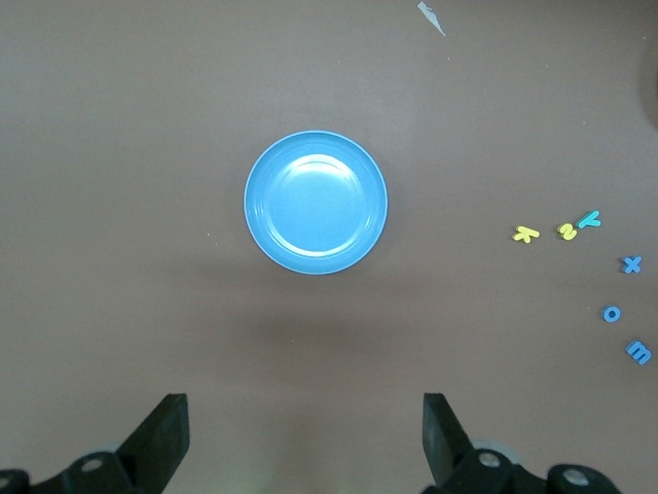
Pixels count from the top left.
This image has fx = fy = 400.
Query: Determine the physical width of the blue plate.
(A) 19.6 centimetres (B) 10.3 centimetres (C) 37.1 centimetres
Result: A
